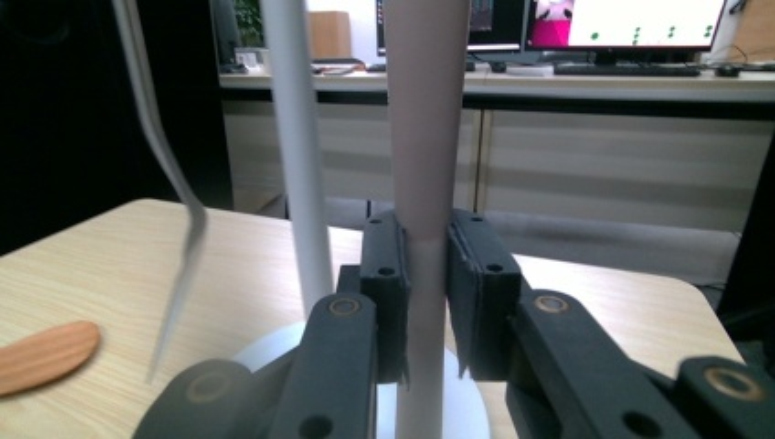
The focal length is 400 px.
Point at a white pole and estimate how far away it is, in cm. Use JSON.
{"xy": [289, 61], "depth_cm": 16.9}
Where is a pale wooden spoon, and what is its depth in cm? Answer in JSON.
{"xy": [46, 353], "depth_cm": 34.3}
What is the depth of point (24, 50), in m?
1.180
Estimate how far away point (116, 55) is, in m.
1.273
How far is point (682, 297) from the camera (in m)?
0.392
